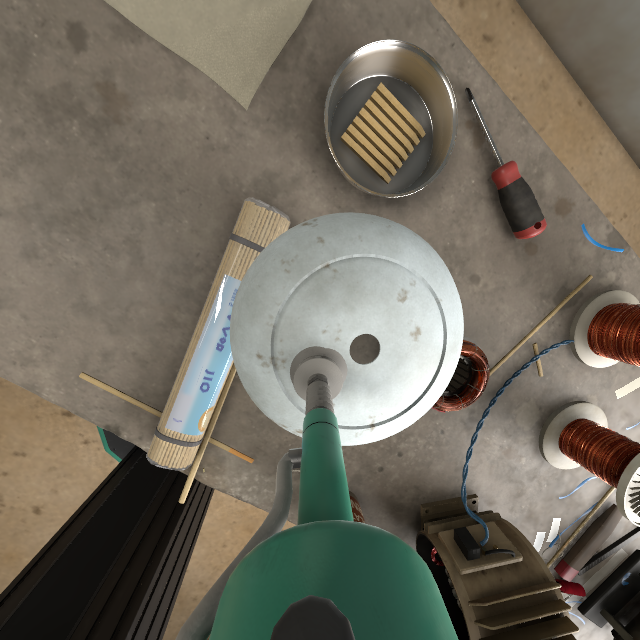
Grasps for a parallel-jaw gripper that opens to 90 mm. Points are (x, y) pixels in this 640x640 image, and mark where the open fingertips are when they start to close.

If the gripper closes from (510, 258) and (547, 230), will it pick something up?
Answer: No

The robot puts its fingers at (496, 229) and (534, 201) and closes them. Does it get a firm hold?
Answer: Yes

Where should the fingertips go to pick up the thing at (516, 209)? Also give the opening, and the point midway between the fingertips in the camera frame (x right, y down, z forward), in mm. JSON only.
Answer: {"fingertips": [[479, 185], [518, 162]], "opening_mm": 60, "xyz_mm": [235, -192, 323]}

